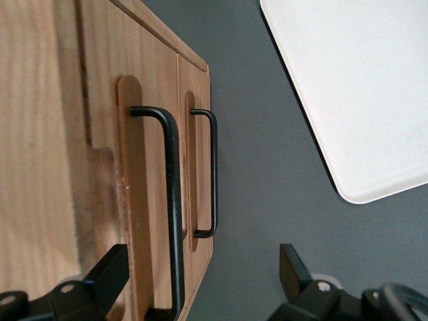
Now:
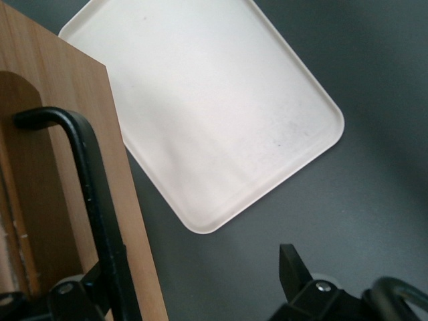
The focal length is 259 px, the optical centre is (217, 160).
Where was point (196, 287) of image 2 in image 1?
[327, 245]
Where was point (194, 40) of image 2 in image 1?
[405, 20]
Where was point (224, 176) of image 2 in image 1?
[387, 158]
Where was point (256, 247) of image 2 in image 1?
[395, 226]
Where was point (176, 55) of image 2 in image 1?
[380, 32]
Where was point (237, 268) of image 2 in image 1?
[370, 239]
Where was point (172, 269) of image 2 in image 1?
[308, 226]
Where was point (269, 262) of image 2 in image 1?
[403, 241]
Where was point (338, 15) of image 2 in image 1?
out of view
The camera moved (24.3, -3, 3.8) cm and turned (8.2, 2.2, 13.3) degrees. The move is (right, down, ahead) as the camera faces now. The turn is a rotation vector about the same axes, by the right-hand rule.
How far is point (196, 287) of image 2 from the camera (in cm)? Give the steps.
Same point in image 1: (327, 245)
Lens distortion: small
Without the rotation = (327, 245) rotated by (-8.2, -2.2, -13.3) degrees = (342, 258)
Parallax in x = 342 - 196 = 146 px
Pixels from centre = 342 - 217 = 125 px
Depth = (focal length × move right - pixels from centre × move ahead) / parallax = (259 × 24.3 - 125 × 3.8) / 146 = (6293.7 - 475) / 146 = 5818.7 / 146 = 39.9 cm
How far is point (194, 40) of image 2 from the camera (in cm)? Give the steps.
Same point in image 1: (405, 20)
Lens distortion: small
Without the rotation = (405, 20) rotated by (-8.2, -2.2, -13.3) degrees = (348, 33)
Parallax in x = 348 - 194 = 154 px
Pixels from centre = 348 - 217 = 131 px
Depth = (focal length × move right - pixels from centre × move ahead) / parallax = (259 × 24.3 - 131 × 3.8) / 154 = (6293.7 - 497.8) / 154 = 5795.9 / 154 = 37.6 cm
